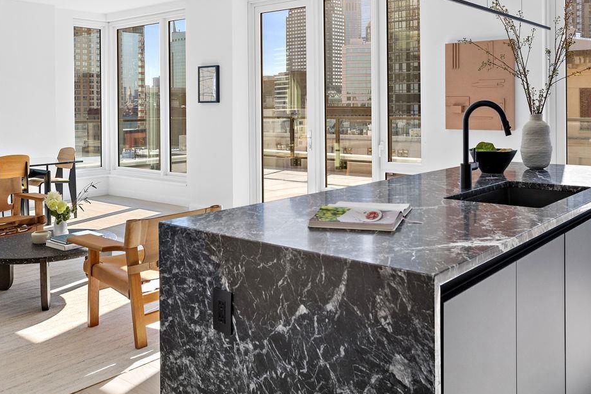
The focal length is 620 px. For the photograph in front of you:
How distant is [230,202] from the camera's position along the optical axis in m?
7.27

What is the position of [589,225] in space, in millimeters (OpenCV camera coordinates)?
(1152, 103, 2423)

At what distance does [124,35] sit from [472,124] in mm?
5695

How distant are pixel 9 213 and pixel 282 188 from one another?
280cm

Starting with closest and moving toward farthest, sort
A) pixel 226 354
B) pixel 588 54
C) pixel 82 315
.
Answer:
1. pixel 226 354
2. pixel 82 315
3. pixel 588 54

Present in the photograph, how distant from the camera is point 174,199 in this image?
841 cm

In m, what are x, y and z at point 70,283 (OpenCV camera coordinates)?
(-1.67, 0.61, 4.88)

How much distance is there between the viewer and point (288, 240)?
5.89ft

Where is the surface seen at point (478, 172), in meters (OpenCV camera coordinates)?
(1.02, -0.15, 3.42)

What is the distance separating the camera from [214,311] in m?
1.96

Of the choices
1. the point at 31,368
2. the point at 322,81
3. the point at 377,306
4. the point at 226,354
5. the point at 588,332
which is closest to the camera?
the point at 377,306

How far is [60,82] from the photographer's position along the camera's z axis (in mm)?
8802

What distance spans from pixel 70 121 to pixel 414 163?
527 centimetres

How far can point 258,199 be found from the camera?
7333 mm

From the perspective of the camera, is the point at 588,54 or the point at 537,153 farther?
the point at 588,54

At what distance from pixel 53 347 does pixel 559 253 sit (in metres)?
2.78

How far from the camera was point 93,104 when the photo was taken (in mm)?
9340

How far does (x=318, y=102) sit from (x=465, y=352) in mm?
5276

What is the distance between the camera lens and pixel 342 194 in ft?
8.55

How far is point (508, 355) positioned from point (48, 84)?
7.80 metres

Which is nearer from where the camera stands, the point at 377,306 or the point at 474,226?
the point at 377,306

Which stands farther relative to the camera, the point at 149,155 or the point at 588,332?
the point at 149,155

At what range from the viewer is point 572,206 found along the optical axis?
2.32 metres
